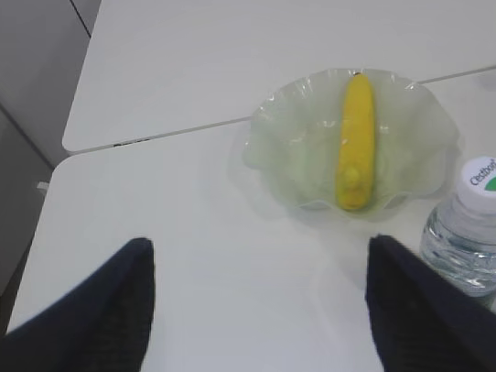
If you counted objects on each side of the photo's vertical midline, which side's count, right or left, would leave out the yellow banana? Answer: Left
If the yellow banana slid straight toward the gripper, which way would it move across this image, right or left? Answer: Left
